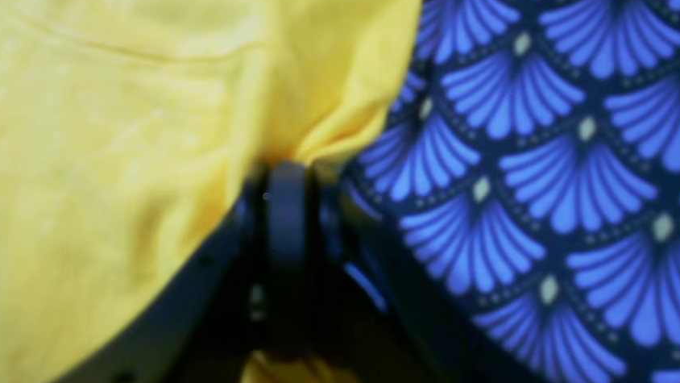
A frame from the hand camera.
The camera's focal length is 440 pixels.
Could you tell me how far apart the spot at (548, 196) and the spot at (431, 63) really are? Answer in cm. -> about 4.8 cm
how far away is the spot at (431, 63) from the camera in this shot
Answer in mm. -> about 128 mm
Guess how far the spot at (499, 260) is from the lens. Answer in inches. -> about 4.1 in
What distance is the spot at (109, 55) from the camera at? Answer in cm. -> about 15.1 cm
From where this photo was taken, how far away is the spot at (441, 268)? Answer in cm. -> about 10.6 cm
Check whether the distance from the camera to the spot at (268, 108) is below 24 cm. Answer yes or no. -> yes
